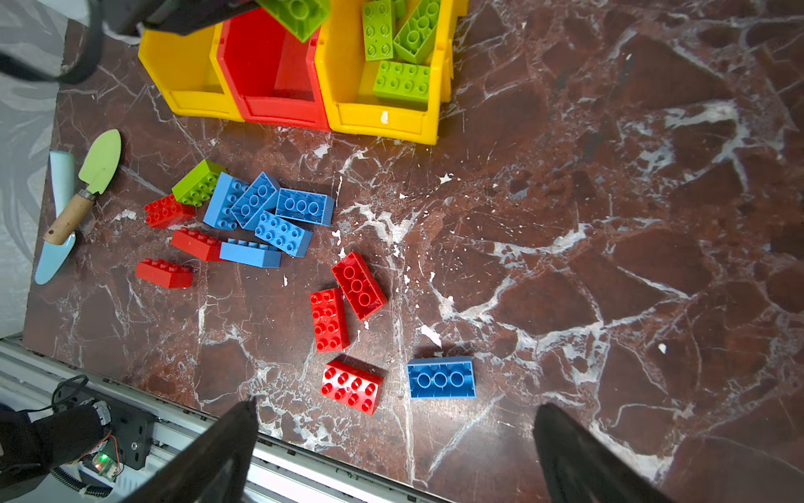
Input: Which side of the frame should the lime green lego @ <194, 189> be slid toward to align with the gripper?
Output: right
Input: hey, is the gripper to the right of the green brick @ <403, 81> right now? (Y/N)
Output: N
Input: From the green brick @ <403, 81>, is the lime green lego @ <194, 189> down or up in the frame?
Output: down
